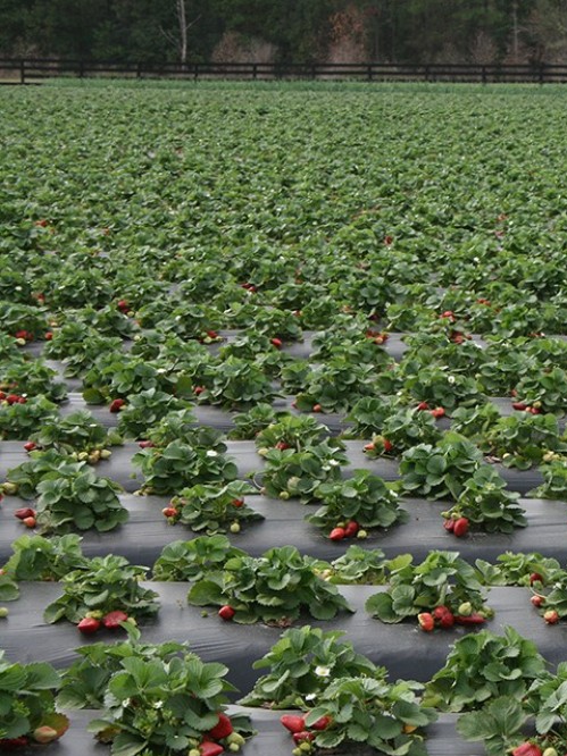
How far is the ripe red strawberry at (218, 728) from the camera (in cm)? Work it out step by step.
Opposite edges: (228, 716), (214, 740)
Real size ≈ 9.1 cm
Size in pixels = √((228 - 214)² + (740 - 716)²) = 28 px
Focal length ≈ 1190 px
Depth = focal length · real size / size in pixels = 1190 · 9.1 / 28 = 386.8 cm
